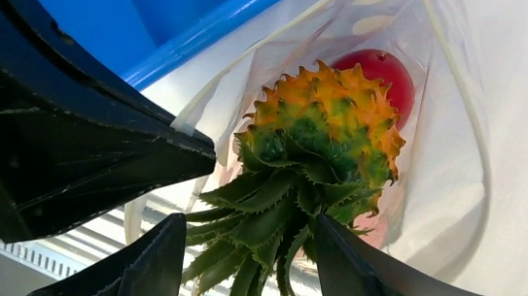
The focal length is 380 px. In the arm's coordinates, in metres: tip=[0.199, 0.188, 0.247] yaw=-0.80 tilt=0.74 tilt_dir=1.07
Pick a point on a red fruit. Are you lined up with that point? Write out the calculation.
Red fruit: pixel (379, 65)
Spot straight below the gripper: (260, 209)
Offset right in the picture: about 0.053 m
Offset up in the picture: about 0.074 m
Picture right, in the arm's axes = (cos(yaw), sin(yaw)) = (cos(-0.80), sin(-0.80)) = (0.697, -0.717)
Picture up, in the arm's axes = (-sin(yaw), cos(yaw)) = (0.717, 0.697)
Move = offset right * picture right + offset up * picture up = 0.053 * (0.697, -0.717) + 0.074 * (0.717, 0.697) = (0.090, 0.014) m
New position = tip + move = (0.199, 0.188) + (0.090, 0.014) = (0.289, 0.202) m
Length of the move = sqrt(0.090^2 + 0.014^2) = 0.091 m
Lined up (within 0.02 m)? 0.091 >= 0.02, so no
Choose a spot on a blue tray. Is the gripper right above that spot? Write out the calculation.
Blue tray: pixel (144, 0)
Spot straight below the gripper: (260, 209)
Offset right in the picture: about -0.171 m
Offset up in the picture: about 0.151 m
Picture right, in the arm's axes = (cos(yaw), sin(yaw)) = (cos(-0.80), sin(-0.80)) = (0.697, -0.717)
Picture up, in the arm's axes = (-sin(yaw), cos(yaw)) = (0.717, 0.697)
Move = offset right * picture right + offset up * picture up = -0.171 * (0.697, -0.717) + 0.151 * (0.717, 0.697) = (-0.011, 0.228) m
New position = tip + move = (0.199, 0.188) + (-0.011, 0.228) = (0.188, 0.416) m
Length of the move = sqrt((-0.011)^2 + 0.228^2) = 0.228 m
Lined up (within 0.02 m)? 0.228 >= 0.02, so no
